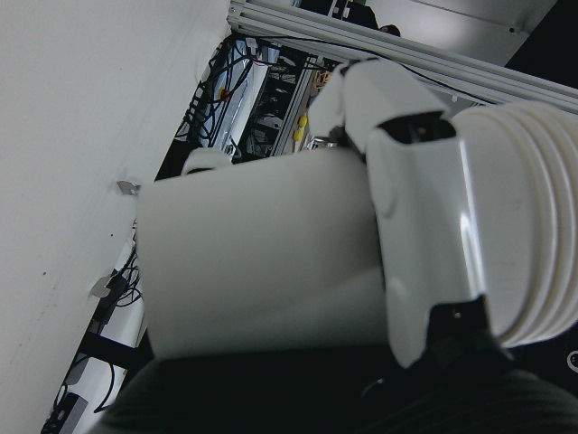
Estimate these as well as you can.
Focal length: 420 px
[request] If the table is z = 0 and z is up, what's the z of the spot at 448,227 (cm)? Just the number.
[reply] 28
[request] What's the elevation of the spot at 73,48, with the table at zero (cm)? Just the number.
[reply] 0
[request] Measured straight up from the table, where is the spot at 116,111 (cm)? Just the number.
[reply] 0
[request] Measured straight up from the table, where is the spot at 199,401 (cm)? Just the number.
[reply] 25
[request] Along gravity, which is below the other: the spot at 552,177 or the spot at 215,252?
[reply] spot at 215,252
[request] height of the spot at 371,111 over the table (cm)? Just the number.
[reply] 26
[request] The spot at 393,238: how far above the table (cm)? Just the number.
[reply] 28
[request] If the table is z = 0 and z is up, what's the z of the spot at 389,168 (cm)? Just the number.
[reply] 27
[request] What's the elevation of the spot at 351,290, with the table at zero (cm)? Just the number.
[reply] 27
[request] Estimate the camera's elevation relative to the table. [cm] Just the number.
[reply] 26
